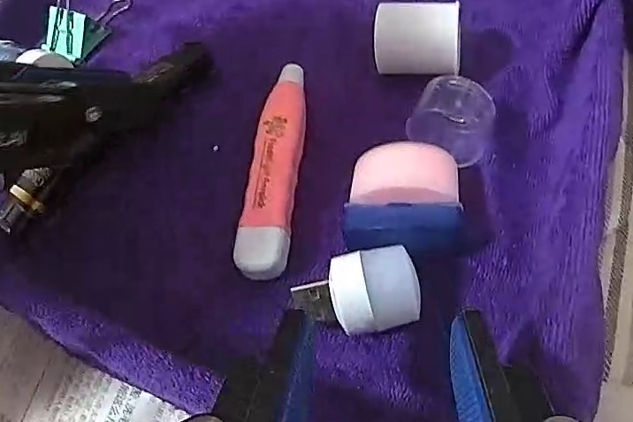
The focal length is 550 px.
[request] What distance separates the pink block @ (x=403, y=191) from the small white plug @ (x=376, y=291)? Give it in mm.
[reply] About 33 mm.
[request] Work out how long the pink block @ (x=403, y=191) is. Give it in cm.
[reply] About 3 cm.
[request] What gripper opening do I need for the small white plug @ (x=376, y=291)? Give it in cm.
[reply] About 2 cm.
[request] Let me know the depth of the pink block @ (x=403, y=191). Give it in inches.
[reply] About 6 in.
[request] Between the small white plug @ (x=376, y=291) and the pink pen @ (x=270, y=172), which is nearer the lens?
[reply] The small white plug.
